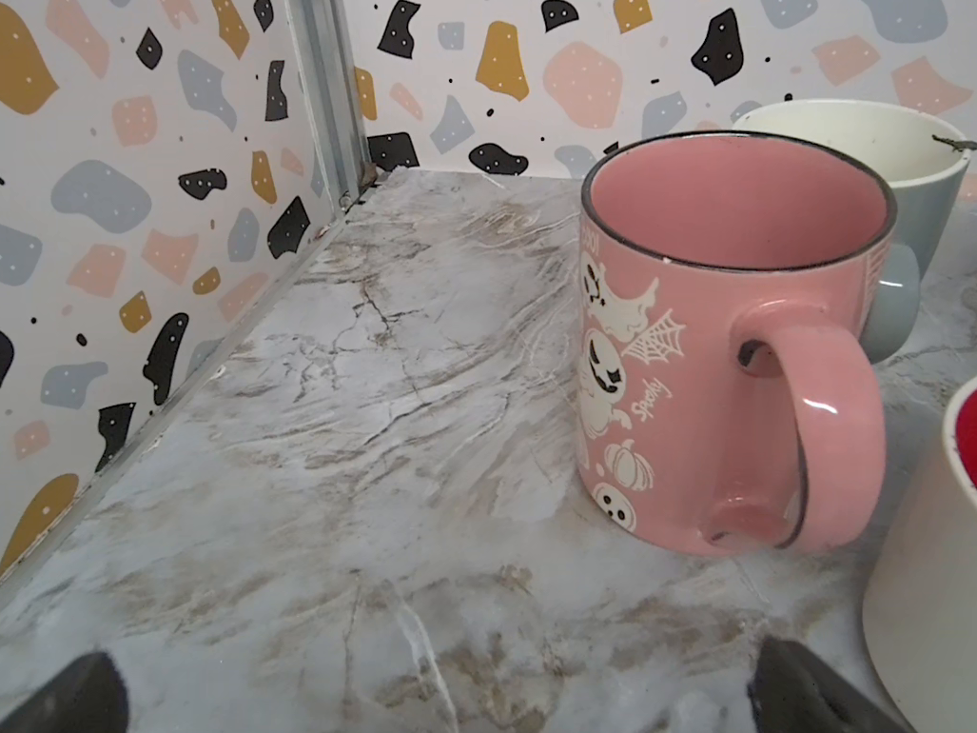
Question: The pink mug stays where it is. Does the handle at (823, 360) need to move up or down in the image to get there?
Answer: up

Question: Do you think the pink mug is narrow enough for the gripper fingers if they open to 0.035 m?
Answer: No.

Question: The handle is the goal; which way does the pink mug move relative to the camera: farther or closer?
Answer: closer

